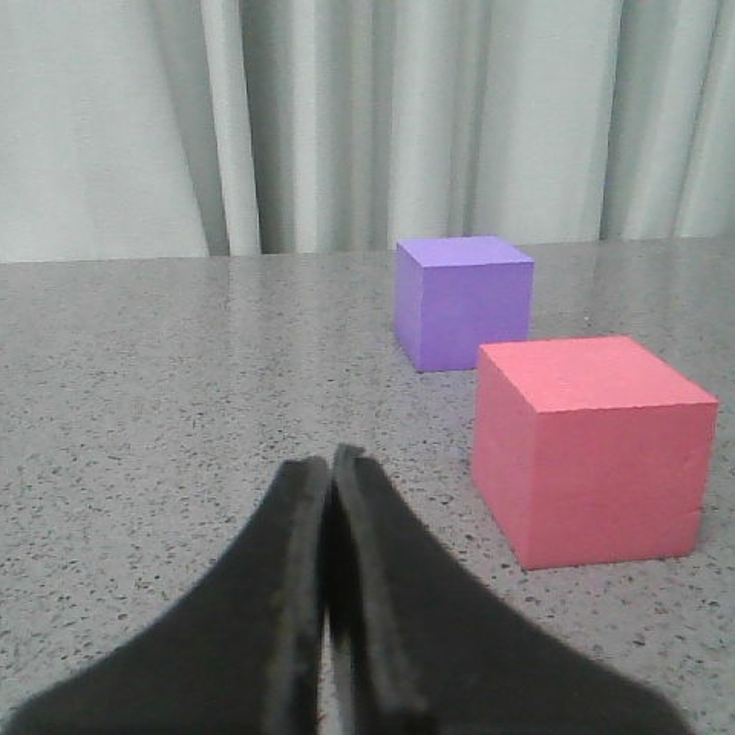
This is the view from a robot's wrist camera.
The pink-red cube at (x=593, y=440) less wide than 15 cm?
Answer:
yes
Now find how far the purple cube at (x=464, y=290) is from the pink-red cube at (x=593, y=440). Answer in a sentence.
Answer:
I get 16.7 cm.
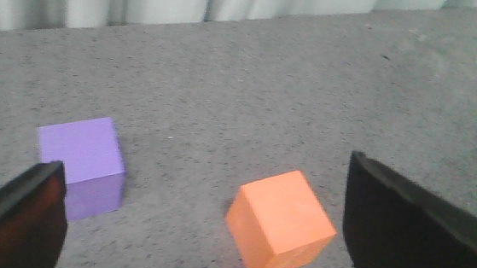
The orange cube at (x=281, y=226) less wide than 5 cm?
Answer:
no
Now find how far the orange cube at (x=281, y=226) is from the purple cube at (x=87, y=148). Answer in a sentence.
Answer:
I get 17.0 cm.
